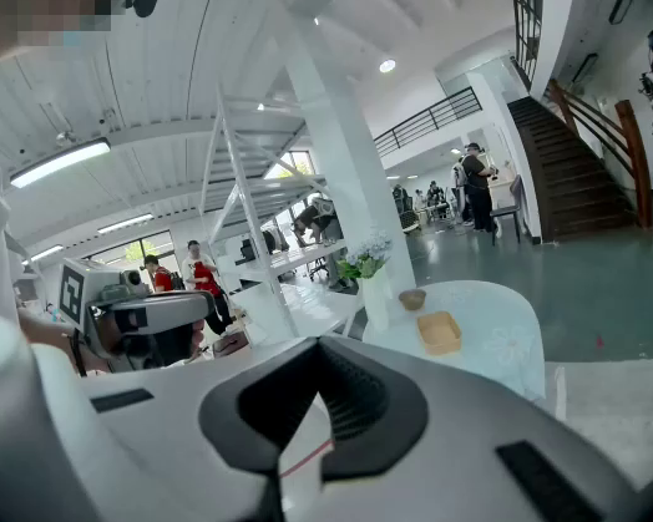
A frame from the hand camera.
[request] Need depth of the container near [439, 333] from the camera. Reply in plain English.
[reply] Approximately 1.8 feet.
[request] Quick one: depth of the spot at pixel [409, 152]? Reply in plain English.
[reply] 16.1 feet, roughly.
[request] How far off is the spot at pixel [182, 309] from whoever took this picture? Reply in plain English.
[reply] That's 0.5 feet.
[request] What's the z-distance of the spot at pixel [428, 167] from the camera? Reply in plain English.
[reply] About 15.9 feet from the camera.
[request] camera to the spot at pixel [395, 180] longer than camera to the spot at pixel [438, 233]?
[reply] yes
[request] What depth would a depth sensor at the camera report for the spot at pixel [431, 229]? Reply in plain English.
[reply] 13.0 feet.
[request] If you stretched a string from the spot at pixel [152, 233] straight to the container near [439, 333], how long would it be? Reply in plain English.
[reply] ~16.6 feet
